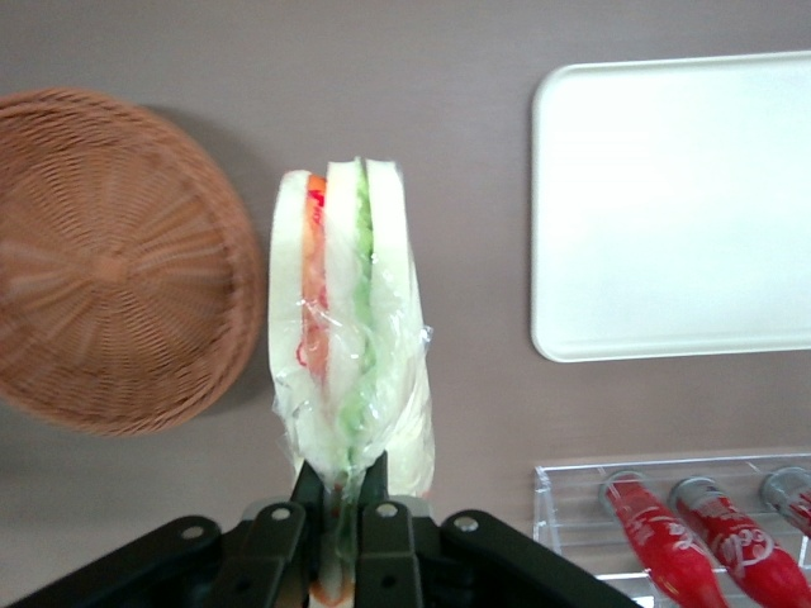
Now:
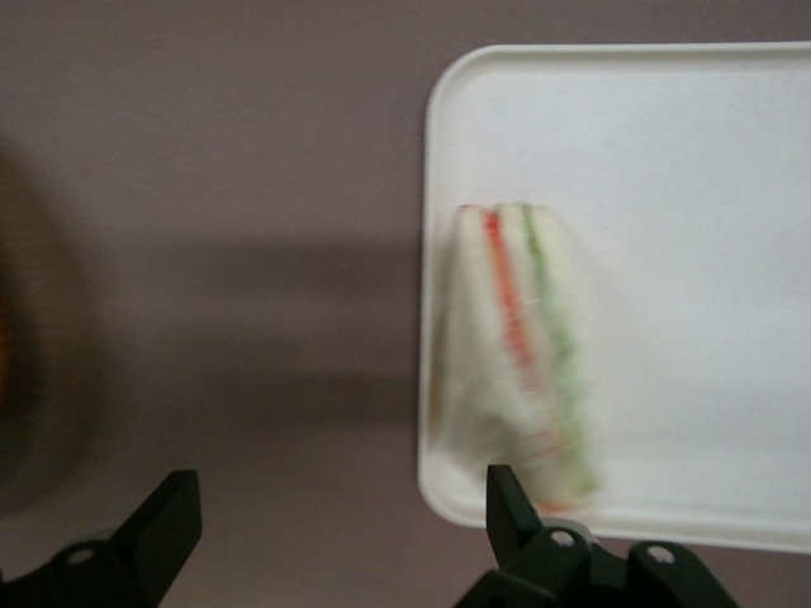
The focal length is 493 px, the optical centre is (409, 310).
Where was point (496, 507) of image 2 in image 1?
on the gripper
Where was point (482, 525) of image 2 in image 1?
[574, 366]
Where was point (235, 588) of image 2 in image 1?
hidden
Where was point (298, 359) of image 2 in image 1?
[453, 269]
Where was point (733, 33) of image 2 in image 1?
[706, 52]
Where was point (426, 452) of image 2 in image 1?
[539, 321]
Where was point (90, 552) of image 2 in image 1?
on the gripper
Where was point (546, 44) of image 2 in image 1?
[604, 63]
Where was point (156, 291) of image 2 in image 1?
hidden
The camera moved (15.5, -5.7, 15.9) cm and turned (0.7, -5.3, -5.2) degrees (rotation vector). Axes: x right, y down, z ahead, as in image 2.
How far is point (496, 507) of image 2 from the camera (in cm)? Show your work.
In image 1: it moves with the camera, so can't triangulate
Estimated depth ≈ 13.5 cm
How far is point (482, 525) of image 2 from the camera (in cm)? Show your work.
In image 1: (574, 366)
Lens distortion: small
Corrected for the turn = (574, 366) rotated by (-0.7, 5.3, 5.2) degrees = (620, 392)
Parallax in x = 620 - 482 = 138 px
Pixels from centre = 620 - 409 = 211 px
Depth = (focal length * move right - pixels from centre * move ahead) / parallax = (493 * 15.5 - 211 * 15.9) / 138 = (7641.5 - 3354.9) / 138 = 4286.6 / 138 = 31.1 cm
